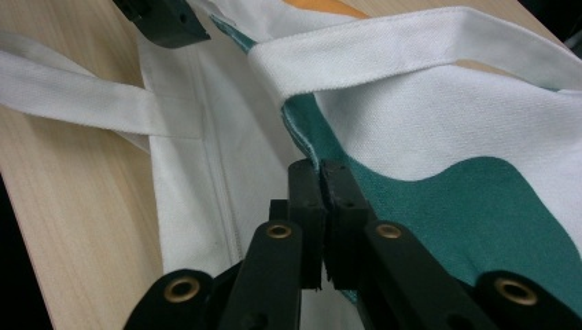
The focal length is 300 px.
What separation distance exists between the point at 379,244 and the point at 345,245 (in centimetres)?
1.2

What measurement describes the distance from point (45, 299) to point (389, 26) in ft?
0.569

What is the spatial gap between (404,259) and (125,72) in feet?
0.648

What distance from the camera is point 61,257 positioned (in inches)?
5.35

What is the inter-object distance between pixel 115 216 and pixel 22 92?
67 millimetres

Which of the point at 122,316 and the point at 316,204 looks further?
the point at 122,316

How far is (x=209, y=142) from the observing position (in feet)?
0.526

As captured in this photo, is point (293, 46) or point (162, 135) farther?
point (162, 135)

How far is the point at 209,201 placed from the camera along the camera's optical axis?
14.6 cm

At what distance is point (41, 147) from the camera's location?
0.154 meters

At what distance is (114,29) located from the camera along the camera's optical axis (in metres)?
0.201

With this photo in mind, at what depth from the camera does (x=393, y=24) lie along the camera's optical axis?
94 millimetres

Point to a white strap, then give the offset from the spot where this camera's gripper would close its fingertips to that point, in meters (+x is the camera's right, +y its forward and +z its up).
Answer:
(89, 103), offset (-0.103, 0.026, 0.035)

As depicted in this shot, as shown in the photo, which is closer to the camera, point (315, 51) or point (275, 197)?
point (315, 51)

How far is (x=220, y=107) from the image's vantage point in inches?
6.75

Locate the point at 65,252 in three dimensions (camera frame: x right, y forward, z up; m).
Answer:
(-0.104, 0.137, -0.041)

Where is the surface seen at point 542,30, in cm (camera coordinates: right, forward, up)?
(34.2, 40.2, 18.1)

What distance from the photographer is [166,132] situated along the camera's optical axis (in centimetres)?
15.3
